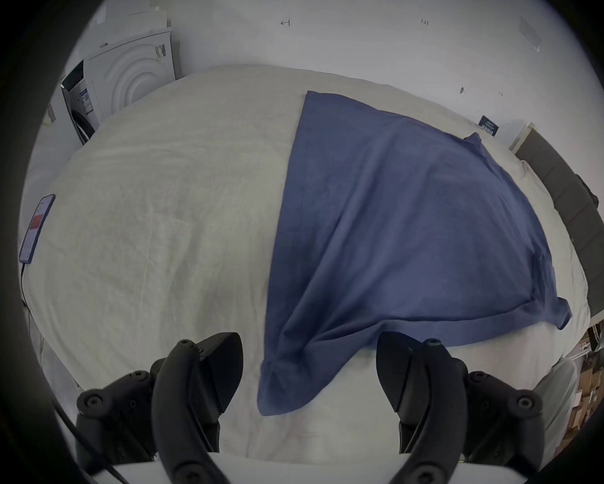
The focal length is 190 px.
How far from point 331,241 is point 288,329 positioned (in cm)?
7.9

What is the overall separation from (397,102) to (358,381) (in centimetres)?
70.7

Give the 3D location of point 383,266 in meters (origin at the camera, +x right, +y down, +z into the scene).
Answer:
(0.070, 0.021, 0.154)

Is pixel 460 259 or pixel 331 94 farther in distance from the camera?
pixel 331 94

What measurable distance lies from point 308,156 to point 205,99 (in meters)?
0.338

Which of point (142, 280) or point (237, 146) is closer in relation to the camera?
point (142, 280)

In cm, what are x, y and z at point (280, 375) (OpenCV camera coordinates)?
(-1.5, 8.9, 10.8)

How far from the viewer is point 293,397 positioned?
3.98 inches

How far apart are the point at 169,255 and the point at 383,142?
328mm

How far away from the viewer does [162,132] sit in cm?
24.9

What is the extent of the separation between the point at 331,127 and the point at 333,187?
14.7 centimetres

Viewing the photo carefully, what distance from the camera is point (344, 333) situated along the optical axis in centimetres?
12.6

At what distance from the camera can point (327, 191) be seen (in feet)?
0.634

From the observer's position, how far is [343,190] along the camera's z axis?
0.647ft

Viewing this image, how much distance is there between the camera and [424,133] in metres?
0.332

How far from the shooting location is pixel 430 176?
23.9 centimetres

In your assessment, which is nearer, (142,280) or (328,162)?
(142,280)

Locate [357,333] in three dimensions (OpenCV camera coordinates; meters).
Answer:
(0.041, 0.068, 0.128)

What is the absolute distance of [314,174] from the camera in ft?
0.675

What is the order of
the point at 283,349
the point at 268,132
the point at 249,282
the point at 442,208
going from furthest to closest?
the point at 268,132 > the point at 442,208 > the point at 249,282 > the point at 283,349

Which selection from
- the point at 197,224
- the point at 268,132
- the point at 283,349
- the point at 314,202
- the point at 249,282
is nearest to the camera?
the point at 283,349

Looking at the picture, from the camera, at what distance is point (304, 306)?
0.426 ft

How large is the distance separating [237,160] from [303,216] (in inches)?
4.49
